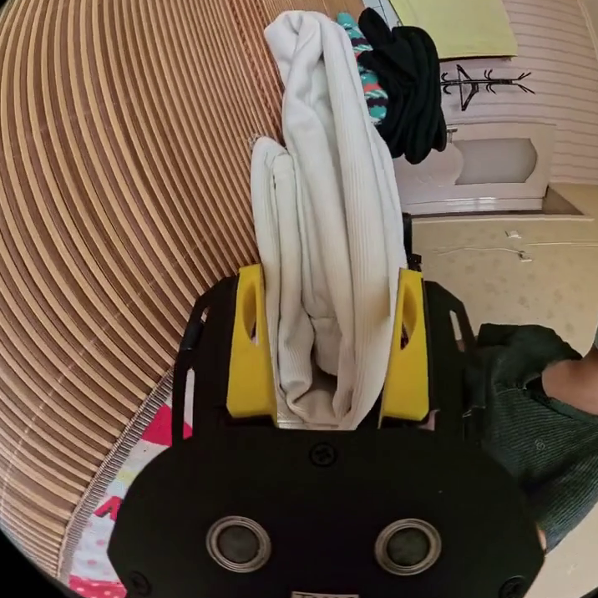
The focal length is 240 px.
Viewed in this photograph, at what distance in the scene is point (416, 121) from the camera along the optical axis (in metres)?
0.45

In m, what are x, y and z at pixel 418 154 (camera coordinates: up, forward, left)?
(0.405, 0.531, -0.330)

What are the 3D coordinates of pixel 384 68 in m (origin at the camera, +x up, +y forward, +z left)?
(0.571, 0.379, -0.193)

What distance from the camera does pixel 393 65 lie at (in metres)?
0.36

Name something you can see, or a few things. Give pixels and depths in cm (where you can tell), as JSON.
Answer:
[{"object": "black garment", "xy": [411, 86], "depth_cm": 39.0}, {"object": "white pants", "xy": [332, 195]}, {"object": "bamboo mat", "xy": [95, 195]}, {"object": "person", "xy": [565, 412]}]

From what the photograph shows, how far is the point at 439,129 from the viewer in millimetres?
470

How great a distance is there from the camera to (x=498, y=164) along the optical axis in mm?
1483

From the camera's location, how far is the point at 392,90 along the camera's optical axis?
0.41m

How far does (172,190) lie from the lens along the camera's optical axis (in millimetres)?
108

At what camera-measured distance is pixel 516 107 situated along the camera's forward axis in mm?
1025
